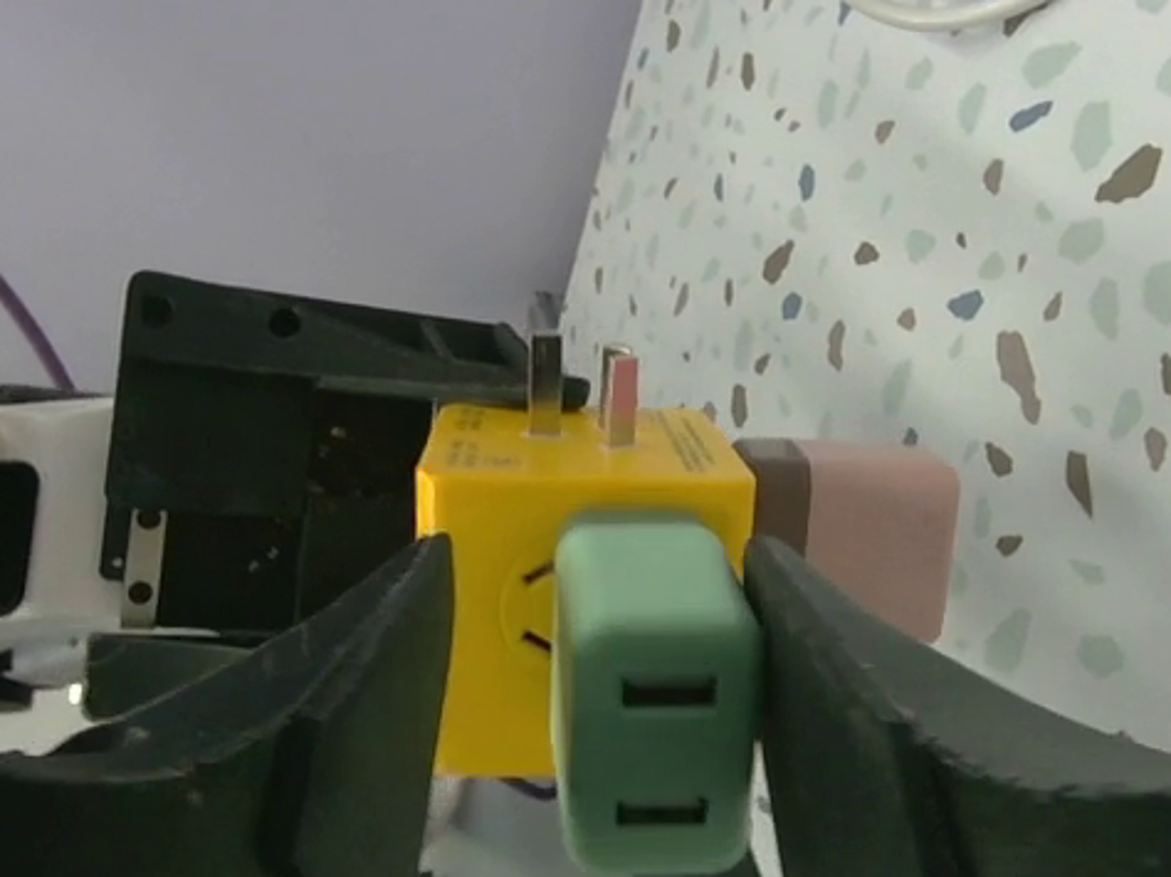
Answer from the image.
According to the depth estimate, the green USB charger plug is 12.2 cm from the camera.
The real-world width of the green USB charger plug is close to 2.7 cm.
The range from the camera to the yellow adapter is 15.3 cm.
